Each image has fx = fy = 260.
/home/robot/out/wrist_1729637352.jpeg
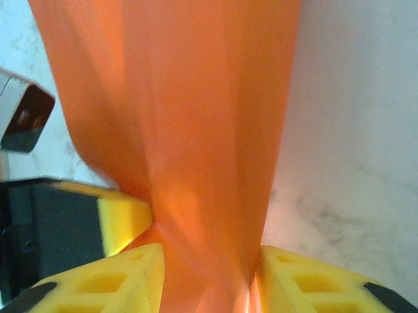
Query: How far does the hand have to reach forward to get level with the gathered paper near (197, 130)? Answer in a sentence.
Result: Counting only the direction the gripper points, the gathered paper near (197, 130) is ahead of the jaw tips by 2.0 in.
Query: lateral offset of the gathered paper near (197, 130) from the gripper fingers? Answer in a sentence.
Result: The off-center distance of the gathered paper near (197, 130) from the gripper centerline is 0.3 in to the left.
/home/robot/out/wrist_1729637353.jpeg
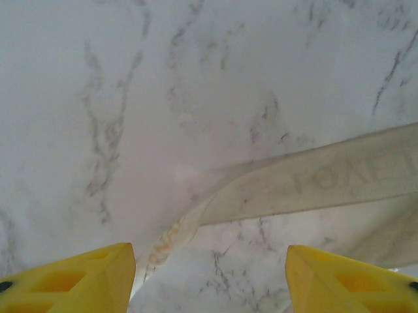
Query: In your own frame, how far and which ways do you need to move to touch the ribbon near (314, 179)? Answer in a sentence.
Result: The TCP reaches the ribbon near (314, 179) after a tool-frame translation of 1.7 in to the right, 0.8 in up and 0.9 in forward.
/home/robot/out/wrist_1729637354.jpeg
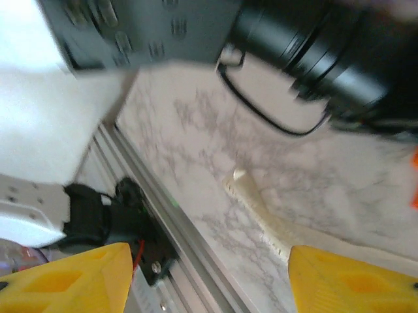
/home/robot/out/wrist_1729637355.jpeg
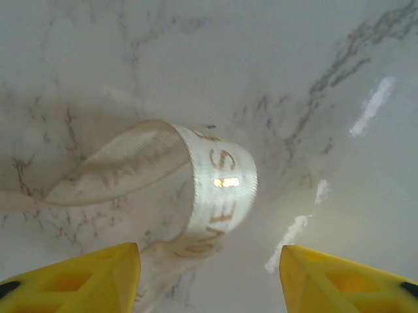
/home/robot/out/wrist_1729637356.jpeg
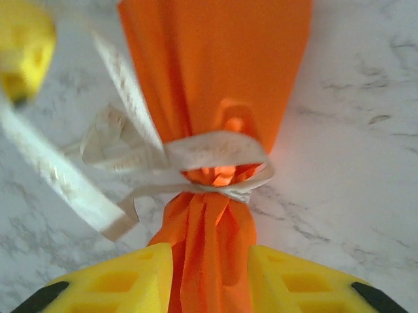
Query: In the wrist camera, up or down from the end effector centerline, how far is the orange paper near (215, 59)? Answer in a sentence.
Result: The up/down offset of the orange paper near (215, 59) from the tool axis, in the gripper frame, is 2.4 in up.
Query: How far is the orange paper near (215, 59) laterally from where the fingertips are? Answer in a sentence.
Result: In the left-right direction, the orange paper near (215, 59) is displaced from the claw by 0.1 in to the right.
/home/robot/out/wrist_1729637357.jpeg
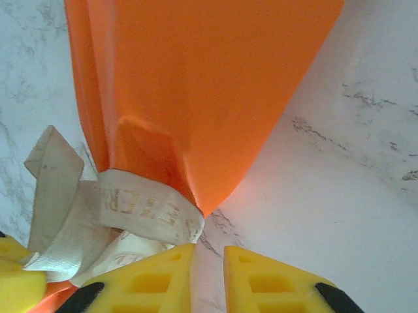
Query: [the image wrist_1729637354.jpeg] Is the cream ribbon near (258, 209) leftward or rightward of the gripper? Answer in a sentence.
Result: Measured against the claw, the cream ribbon near (258, 209) lies right.
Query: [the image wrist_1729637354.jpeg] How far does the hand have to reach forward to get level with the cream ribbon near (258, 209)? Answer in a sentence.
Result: The fingertips would come level with the cream ribbon near (258, 209) after a forward move of 6.6 in.
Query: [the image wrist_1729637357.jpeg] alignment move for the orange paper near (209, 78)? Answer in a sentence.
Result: The end effector points straight at the orange paper near (209, 78) after shifting 0.0 in to the left and 2.3 in up.
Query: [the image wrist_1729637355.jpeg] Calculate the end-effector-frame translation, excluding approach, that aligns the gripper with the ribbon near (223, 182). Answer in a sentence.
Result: Lining up the fingers on the ribbon near (223, 182) means moving them 0.1 in to the right and 1.3 in up.
